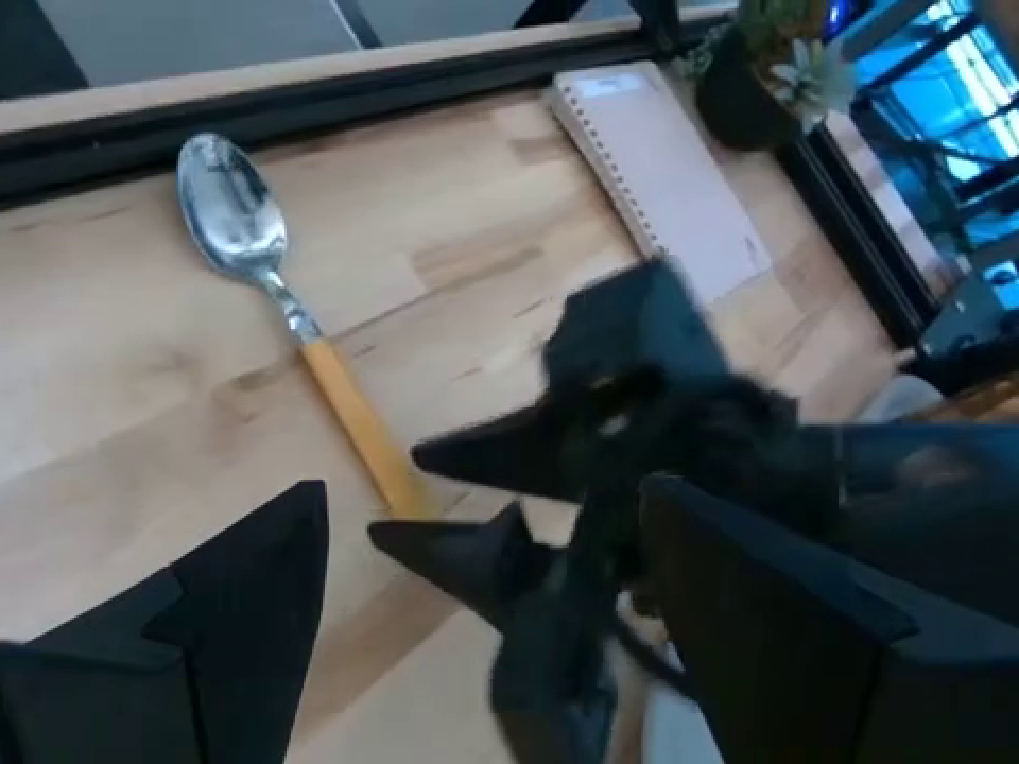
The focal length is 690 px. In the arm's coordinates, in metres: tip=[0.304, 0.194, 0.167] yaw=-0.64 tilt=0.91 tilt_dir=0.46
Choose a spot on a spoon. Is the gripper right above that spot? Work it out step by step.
Spoon: pixel (232, 213)
Where the gripper would land: (205, 622)
Error right in the picture ≈ -0.016 m (measured in the arm's xy plane; from this camera angle, the point appears right of the landing spot)
Error up in the picture ≈ 0.162 m
Picture right, in the arm's axes = (cos(yaw), sin(yaw)) = (cos(-0.64), sin(-0.64)) = (0.802, -0.597)
Picture up, in the arm's axes = (-sin(yaw), cos(yaw)) = (0.597, 0.802)
Move = error right · picture right + error up · picture up = -0.016 · (0.802, -0.597) + 0.162 · (0.597, 0.802) = (0.084, 0.139) m
Goal = tip + move = (0.304, 0.194) + (0.084, 0.139) = (0.388, 0.333) m
Distance to move = √(0.084² + 0.139²) = 0.162 m
Lined up (within 0.02 m)? 0.162 ≥ 0.02, so no
